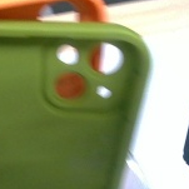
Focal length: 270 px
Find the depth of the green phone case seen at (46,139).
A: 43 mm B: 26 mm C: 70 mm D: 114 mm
D
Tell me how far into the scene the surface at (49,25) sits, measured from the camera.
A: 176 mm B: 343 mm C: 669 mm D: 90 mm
D
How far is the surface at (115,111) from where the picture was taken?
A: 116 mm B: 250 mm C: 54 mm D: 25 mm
A
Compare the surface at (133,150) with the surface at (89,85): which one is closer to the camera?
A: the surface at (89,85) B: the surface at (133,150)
A
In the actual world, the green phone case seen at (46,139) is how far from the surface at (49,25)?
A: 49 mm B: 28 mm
A
